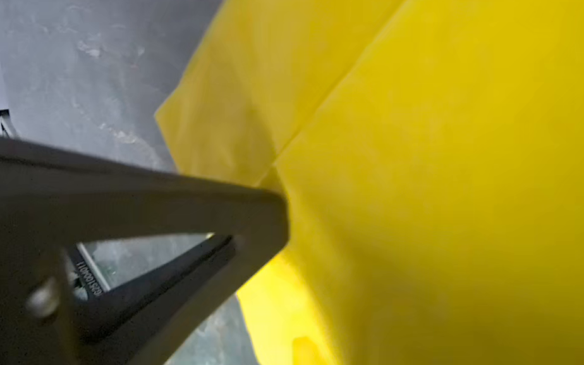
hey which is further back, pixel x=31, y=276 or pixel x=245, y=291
Pixel x=245, y=291
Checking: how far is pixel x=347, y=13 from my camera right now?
Around 88 millimeters
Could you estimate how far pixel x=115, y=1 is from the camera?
Around 173 millimeters
